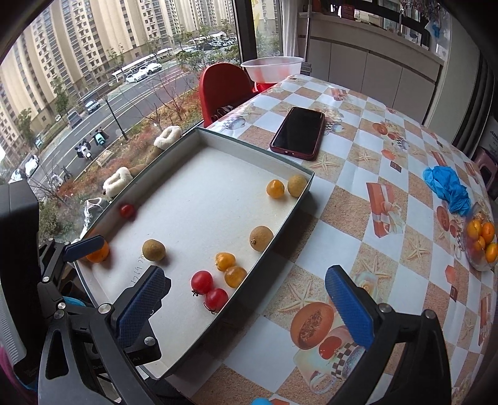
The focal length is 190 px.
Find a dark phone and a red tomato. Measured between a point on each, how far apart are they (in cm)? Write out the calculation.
Dark phone: pixel (298, 137), depth ≈ 30.6 cm
Red tomato: pixel (201, 282), depth ≈ 17.5 cm
Offset in the image plane ≈ 24.1 cm
Depth offset = 30.6 - 17.5 = 13.1 cm
Straight-line distance = √(offset in the image plane² + depth offset²) = √(24.1² + 13.1²) = 27.4 cm
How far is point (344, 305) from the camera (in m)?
0.080
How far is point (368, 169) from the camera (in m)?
0.264
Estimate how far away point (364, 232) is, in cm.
20.8
